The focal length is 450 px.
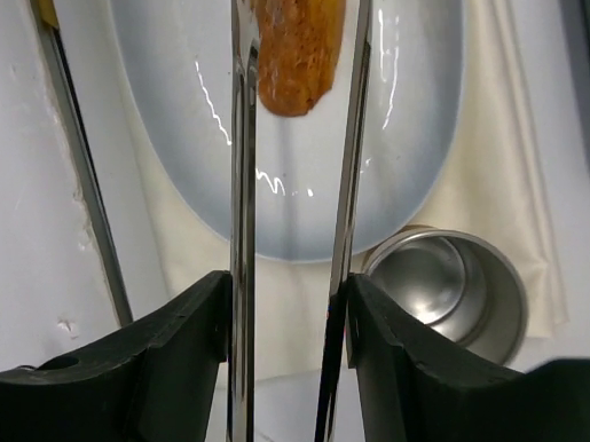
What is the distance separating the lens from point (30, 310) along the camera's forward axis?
322 millimetres

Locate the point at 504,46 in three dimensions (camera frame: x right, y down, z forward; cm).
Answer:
(12.1, -10.1, 25.5)

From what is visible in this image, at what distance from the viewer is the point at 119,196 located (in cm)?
30.8

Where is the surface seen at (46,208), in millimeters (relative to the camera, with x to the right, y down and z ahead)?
(-171, -8, 312)

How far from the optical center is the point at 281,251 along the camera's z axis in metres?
0.258

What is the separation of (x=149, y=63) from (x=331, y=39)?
111mm

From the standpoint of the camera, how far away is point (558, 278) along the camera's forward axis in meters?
0.266

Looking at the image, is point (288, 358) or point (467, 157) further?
point (288, 358)

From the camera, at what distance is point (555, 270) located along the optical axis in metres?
0.264

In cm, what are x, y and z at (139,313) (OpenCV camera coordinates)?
(-10.9, 6.5, 31.6)

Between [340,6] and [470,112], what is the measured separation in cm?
9.7

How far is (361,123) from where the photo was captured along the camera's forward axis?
0.265m

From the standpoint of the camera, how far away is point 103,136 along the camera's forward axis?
1.002 ft

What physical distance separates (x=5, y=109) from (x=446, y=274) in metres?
0.312

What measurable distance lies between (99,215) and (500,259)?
255mm

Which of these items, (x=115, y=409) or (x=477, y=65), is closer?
(x=115, y=409)

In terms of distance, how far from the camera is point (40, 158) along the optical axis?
0.309m

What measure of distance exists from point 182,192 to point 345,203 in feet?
0.313

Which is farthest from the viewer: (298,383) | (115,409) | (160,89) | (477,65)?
(298,383)

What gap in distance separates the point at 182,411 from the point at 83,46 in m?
0.282

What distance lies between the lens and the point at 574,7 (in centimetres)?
25.2

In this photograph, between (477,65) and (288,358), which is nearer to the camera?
(477,65)

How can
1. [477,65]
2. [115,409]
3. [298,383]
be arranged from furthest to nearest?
1. [298,383]
2. [477,65]
3. [115,409]
